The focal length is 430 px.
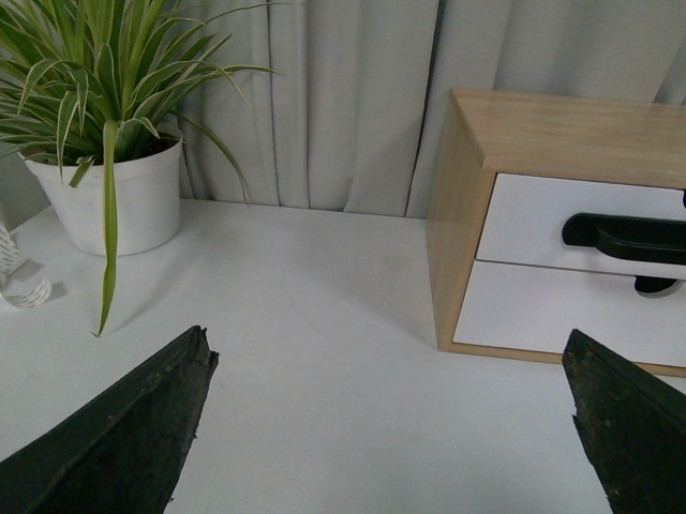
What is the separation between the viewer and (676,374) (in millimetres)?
429

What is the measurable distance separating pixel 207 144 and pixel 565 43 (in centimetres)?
52.7

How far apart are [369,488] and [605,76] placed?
573 millimetres

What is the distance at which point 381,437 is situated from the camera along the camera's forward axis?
374mm

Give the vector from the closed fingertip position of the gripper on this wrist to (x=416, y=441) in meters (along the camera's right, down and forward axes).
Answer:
(0.055, 0.134, 0.269)

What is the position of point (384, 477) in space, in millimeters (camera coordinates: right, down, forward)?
(34, 173, 343)

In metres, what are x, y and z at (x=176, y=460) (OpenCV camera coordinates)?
(-0.034, 0.040, 0.086)

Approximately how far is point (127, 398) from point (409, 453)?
1.098ft

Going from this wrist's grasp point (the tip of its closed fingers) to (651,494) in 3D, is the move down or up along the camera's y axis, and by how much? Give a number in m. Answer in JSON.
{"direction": "down", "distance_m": 0.020}

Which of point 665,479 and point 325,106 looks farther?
point 325,106

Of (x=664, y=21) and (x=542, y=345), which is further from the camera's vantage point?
(x=664, y=21)

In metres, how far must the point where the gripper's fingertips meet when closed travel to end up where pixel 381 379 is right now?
0.341

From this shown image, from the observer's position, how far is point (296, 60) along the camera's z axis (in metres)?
0.574

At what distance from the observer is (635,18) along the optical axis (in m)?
0.512

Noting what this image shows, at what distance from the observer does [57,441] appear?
6.3 centimetres

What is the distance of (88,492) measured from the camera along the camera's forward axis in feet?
0.203

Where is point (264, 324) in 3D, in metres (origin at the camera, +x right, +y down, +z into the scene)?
(-0.090, 0.071, 0.490)

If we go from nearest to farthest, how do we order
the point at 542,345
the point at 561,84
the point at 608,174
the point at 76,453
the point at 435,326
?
the point at 76,453, the point at 608,174, the point at 542,345, the point at 435,326, the point at 561,84

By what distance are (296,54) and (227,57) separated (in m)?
0.096

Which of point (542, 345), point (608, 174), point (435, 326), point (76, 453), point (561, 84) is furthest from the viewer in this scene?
point (561, 84)

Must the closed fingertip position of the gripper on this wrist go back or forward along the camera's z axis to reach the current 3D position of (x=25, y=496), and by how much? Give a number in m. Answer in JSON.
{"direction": "back", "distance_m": 0.047}

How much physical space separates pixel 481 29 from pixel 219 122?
39.0 cm

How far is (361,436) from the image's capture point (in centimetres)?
37.5

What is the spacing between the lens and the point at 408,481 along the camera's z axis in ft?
1.118

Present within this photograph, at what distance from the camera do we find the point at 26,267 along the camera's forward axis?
0.555 meters

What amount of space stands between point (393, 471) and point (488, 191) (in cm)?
24.4

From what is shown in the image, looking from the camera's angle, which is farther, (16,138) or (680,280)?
(16,138)
